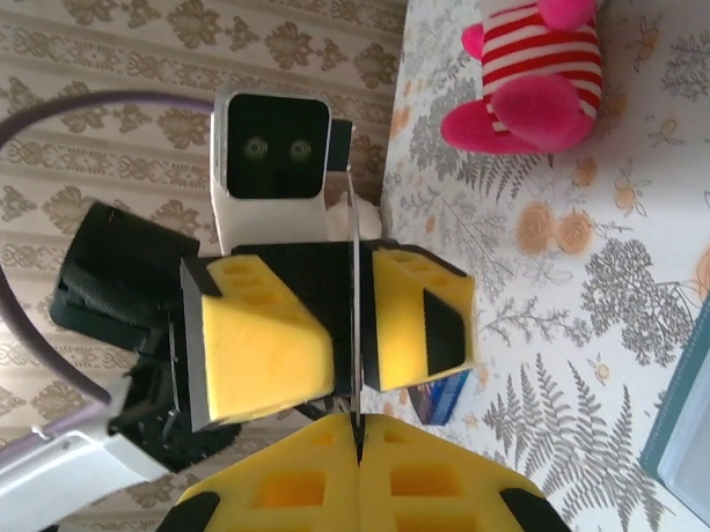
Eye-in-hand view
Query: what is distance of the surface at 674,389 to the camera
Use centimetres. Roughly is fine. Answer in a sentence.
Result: The depth of the surface at 674,389 is 22 centimetres.
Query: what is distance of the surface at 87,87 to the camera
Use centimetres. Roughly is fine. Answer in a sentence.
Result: The depth of the surface at 87,87 is 61 centimetres.
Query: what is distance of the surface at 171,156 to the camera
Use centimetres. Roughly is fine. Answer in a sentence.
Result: The depth of the surface at 171,156 is 65 centimetres.
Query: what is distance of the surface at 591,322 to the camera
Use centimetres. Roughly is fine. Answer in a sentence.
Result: The depth of the surface at 591,322 is 28 centimetres.
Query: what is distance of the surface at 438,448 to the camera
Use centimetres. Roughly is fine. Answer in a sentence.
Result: The depth of the surface at 438,448 is 7 centimetres.
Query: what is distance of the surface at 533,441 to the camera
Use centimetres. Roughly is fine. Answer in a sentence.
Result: The depth of the surface at 533,441 is 32 centimetres.
